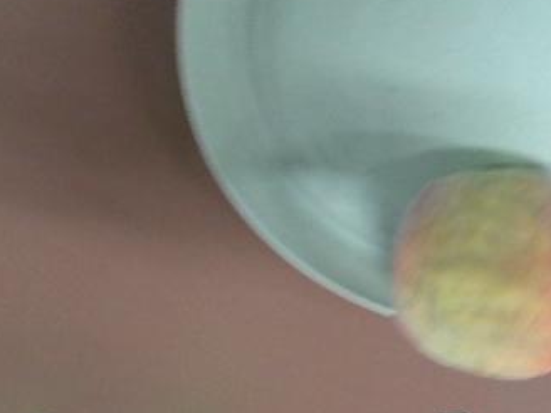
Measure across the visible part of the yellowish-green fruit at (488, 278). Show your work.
Actual size ≈ 7.3 cm
Edge pixels: (488, 170), (488, 375)
Apparent size = 375 - 170 = 205 px
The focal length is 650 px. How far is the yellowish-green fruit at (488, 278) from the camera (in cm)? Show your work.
Depth = focal length · actual size / apparent size = 650 · 7.3 / 205 = 23.1 cm
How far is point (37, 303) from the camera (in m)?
0.377
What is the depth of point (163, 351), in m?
0.374
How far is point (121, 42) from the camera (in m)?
0.268
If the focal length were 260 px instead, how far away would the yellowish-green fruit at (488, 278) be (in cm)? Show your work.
Depth = focal length · actual size / apparent size = 260 · 7.3 / 205 = 9.3 cm
